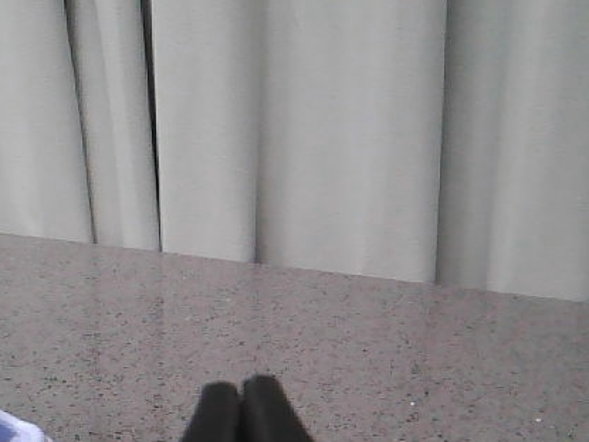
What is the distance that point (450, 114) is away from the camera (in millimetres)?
607

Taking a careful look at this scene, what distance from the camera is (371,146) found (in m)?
0.612

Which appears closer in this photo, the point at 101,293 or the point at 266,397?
the point at 266,397

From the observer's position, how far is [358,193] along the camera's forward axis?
632mm

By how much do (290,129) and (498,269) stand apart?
0.224 meters

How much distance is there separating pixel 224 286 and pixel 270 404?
0.510m

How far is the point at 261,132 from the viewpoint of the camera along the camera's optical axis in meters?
0.656

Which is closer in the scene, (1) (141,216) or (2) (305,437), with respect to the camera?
(2) (305,437)

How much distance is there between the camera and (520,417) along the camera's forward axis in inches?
17.00

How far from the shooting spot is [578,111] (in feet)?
1.879

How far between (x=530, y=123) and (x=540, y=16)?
0.269 ft

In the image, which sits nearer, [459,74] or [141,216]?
[459,74]

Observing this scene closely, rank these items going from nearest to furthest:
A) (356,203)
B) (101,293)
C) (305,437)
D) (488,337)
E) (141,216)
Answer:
1. (305,437)
2. (488,337)
3. (101,293)
4. (356,203)
5. (141,216)

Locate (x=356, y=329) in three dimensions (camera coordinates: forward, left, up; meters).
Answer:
(0.536, -0.048, -0.084)

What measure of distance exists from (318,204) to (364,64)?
0.440ft

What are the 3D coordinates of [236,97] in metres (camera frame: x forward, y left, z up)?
(0.629, 0.053, 0.112)

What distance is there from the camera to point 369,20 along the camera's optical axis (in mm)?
590

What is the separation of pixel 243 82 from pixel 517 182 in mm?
250

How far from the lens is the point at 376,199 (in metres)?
0.622

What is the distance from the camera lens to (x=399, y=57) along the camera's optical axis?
583 mm

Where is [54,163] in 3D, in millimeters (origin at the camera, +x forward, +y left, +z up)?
(682, 239, 58)

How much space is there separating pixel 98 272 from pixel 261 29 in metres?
0.266

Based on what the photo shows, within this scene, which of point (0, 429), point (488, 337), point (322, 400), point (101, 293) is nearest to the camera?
point (0, 429)
